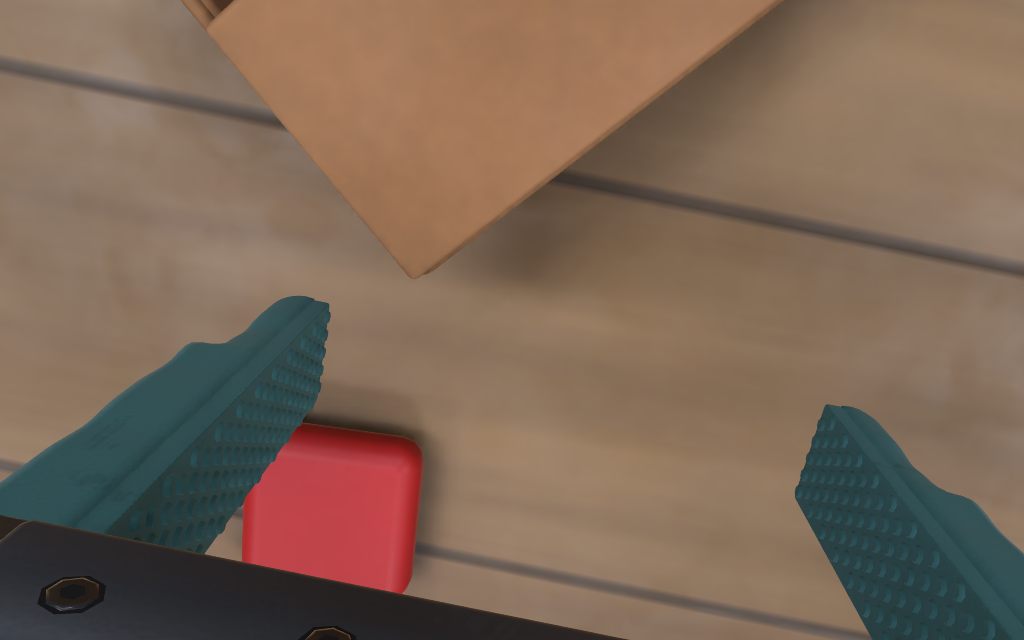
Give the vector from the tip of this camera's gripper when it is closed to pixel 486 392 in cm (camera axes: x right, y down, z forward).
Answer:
(-2.1, 0.6, 9.2)

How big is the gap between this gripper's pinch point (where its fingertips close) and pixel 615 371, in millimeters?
90

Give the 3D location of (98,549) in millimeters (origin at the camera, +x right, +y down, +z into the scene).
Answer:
(-36, 20, 71)

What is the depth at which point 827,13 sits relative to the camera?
0.773ft

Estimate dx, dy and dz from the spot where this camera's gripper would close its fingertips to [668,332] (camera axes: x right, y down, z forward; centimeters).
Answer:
(3.8, -1.4, 8.2)

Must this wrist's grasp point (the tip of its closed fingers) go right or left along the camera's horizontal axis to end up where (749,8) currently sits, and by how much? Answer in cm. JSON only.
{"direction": "right", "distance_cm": 3.1}

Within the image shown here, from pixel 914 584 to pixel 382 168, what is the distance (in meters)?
0.119

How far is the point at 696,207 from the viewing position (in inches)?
10.00

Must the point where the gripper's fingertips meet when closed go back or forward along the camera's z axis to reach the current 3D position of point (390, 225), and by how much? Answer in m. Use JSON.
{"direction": "back", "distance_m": 0.019}

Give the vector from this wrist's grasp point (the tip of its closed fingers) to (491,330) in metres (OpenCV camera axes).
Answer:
(-0.019, -0.015, 0.085)

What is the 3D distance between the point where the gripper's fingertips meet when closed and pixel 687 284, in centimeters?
9.3

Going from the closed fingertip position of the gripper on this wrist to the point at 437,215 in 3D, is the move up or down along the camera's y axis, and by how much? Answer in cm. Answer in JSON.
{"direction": "up", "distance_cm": 3.9}

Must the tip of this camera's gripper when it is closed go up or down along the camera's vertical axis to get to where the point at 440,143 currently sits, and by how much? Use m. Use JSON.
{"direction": "up", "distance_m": 0.053}

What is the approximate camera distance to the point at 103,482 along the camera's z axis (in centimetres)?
9.8

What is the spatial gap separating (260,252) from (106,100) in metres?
0.065

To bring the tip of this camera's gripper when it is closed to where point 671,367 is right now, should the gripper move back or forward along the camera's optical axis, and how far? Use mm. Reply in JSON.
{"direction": "forward", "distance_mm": 85}

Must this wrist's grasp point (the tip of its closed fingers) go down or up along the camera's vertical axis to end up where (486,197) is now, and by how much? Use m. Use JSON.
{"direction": "up", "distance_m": 0.043}

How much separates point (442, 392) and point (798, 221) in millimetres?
127

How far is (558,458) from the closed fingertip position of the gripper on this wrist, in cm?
10.2

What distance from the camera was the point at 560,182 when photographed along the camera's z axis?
25.4 centimetres
